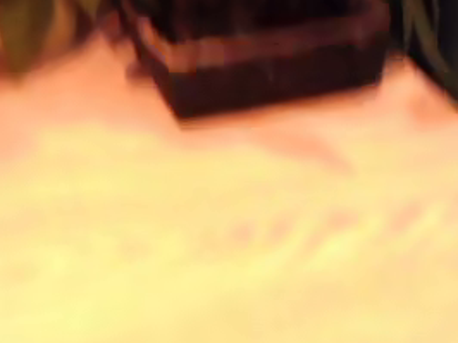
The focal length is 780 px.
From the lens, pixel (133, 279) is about thirty-one centimetres away.
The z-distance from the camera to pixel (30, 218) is thirty-five centimetres.
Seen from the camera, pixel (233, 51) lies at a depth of forty centimetres.
